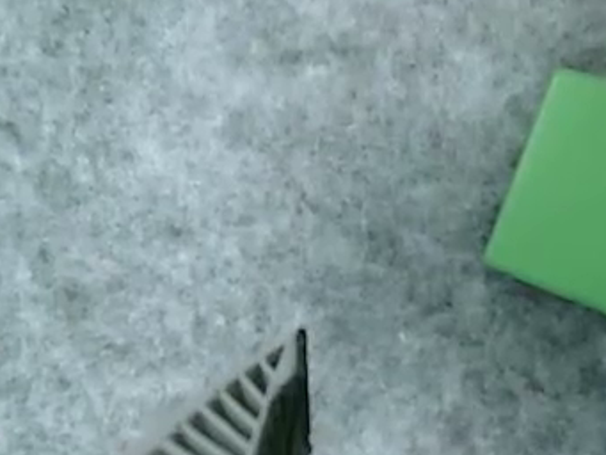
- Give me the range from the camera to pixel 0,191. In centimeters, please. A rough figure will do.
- about 15 cm
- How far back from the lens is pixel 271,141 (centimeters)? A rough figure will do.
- about 14 cm
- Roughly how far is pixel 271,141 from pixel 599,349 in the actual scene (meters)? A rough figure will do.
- about 0.07 m
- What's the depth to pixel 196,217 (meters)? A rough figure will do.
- about 0.15 m
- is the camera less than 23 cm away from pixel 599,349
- yep
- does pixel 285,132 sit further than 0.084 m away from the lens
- yep
